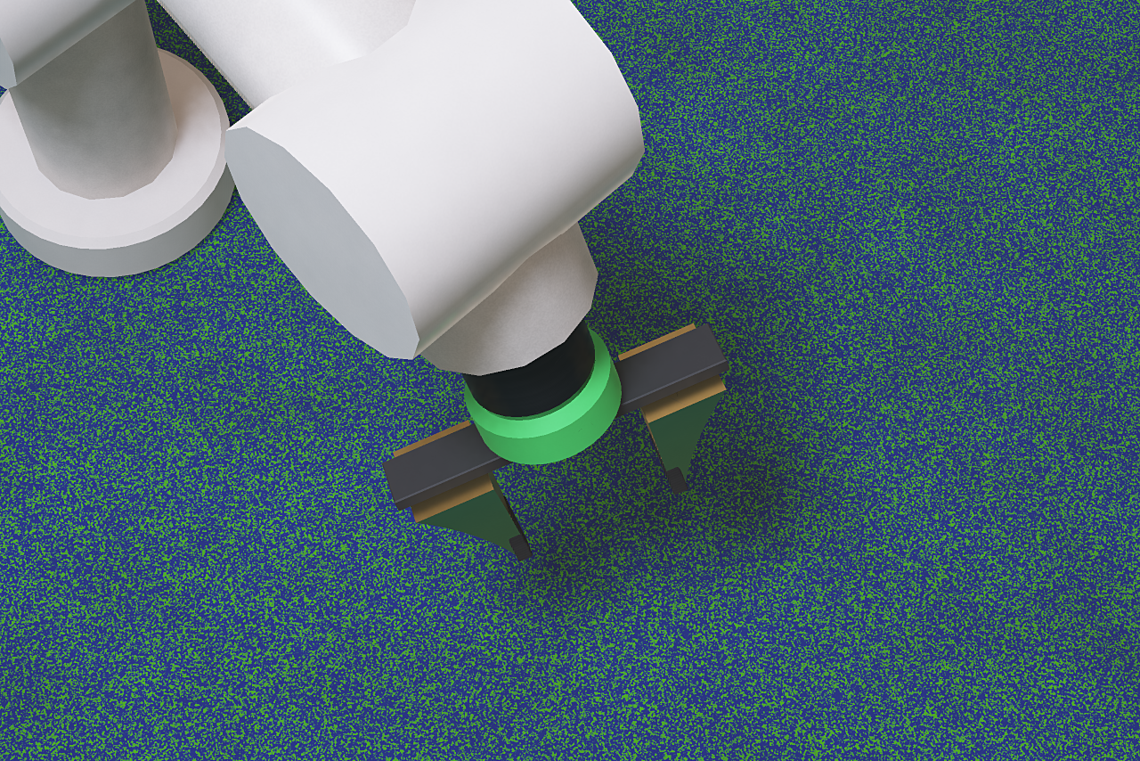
- What distance is point x=268, y=567 from the camera at? Roughly is fine.
- 0.94m
- Estimate the distance that separates point x=151, y=268 and point x=431, y=143. Roughly is fine.
- 0.42m
- Out of point x=431, y=143 and point x=151, y=268, which is closer in?
- point x=431, y=143
- Is the camera more than 0.7m away from point x=314, y=526?
- yes
